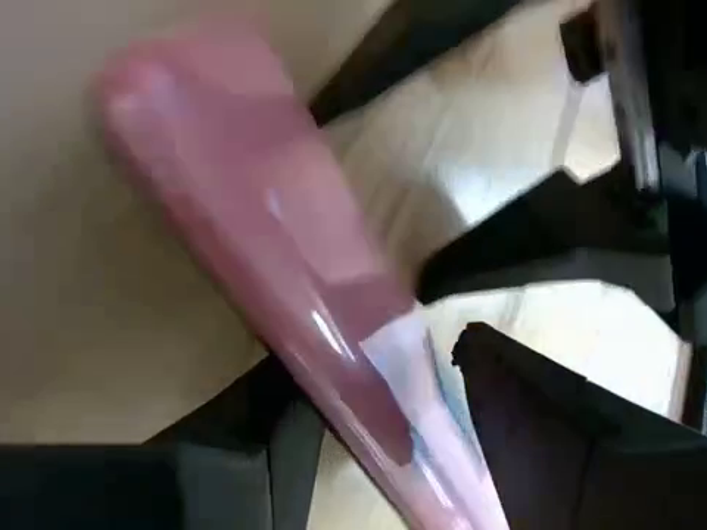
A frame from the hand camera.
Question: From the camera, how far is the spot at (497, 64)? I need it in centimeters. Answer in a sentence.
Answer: The spot at (497, 64) has a depth from the camera of 20.0 centimeters.

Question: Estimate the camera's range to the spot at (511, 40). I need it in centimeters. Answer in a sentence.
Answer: In this image, the depth of the spot at (511, 40) is roughly 20.9 centimeters.

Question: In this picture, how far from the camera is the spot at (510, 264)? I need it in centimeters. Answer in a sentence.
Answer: The camera is separated from the spot at (510, 264) by 15.9 centimeters.

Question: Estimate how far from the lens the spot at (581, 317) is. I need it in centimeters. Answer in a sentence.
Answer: The camera is separated from the spot at (581, 317) by 28.9 centimeters.

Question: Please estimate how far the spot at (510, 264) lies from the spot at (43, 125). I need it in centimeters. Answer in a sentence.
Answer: The straight-line distance between the spot at (510, 264) and the spot at (43, 125) is 13.3 centimeters.

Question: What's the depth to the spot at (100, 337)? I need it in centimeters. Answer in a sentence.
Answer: The depth at the spot at (100, 337) is 9.4 centimeters.

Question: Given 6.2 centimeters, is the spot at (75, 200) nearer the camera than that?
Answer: nope

